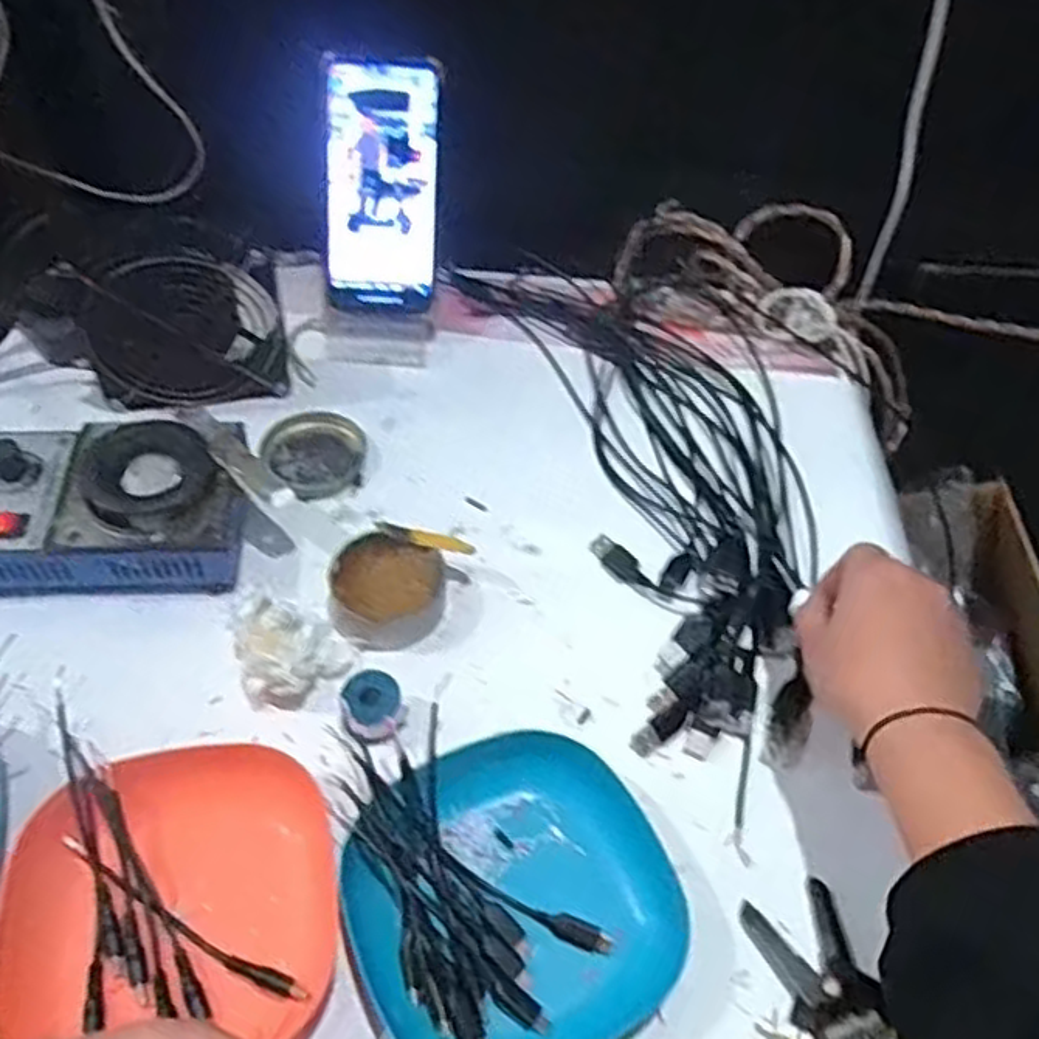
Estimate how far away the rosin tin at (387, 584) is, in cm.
53.5
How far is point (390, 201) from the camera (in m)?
0.644
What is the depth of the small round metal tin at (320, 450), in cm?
61.2
